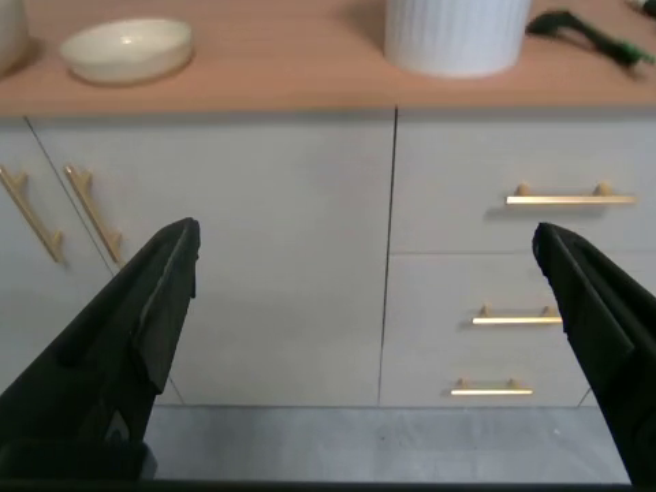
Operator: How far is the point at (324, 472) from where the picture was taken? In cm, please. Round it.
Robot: 90 centimetres.
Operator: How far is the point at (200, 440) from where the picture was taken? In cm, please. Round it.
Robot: 96 centimetres.
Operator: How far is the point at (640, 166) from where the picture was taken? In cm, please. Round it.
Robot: 50 centimetres.
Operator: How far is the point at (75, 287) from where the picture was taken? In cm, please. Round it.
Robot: 69 centimetres.
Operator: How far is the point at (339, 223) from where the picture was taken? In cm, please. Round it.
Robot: 57 centimetres.
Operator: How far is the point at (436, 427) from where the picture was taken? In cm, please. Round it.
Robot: 95 centimetres.
